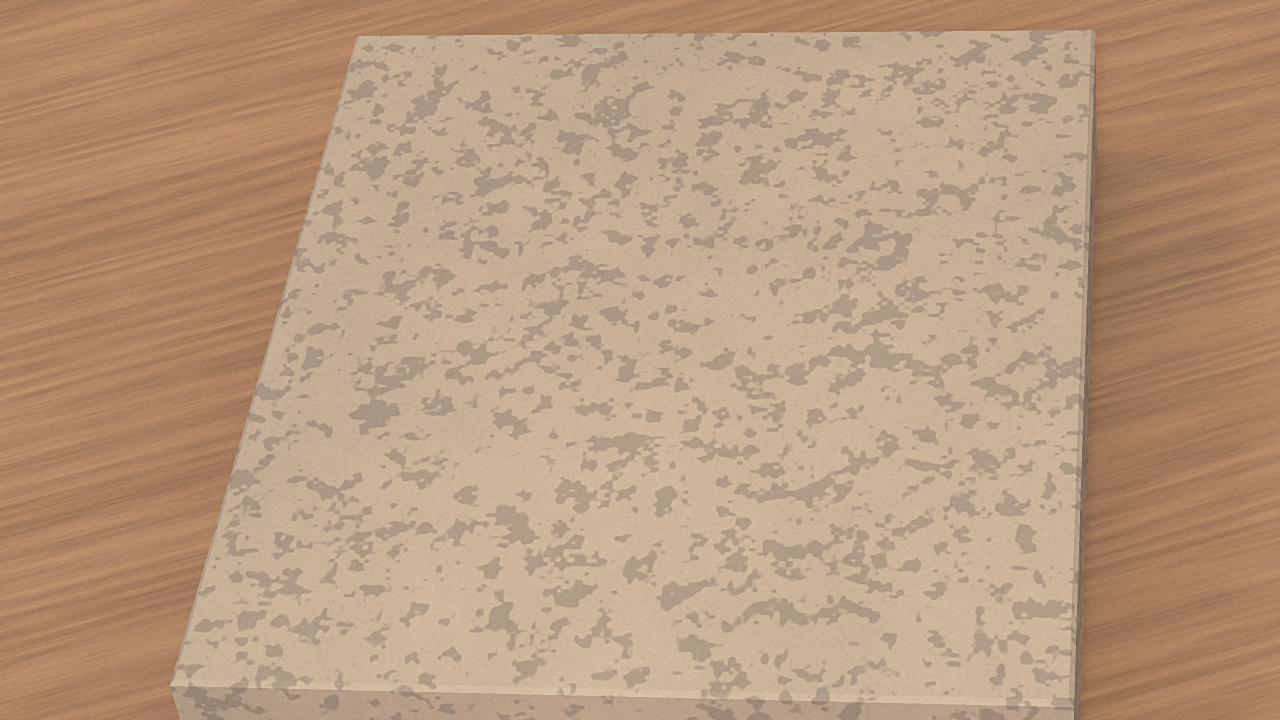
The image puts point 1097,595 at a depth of 55 cm.
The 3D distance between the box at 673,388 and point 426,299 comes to 5 cm.
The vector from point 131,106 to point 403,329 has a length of 13 cm.
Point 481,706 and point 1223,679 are 12 cm apart.
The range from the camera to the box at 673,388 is 56 cm.
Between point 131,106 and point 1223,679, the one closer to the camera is point 1223,679.
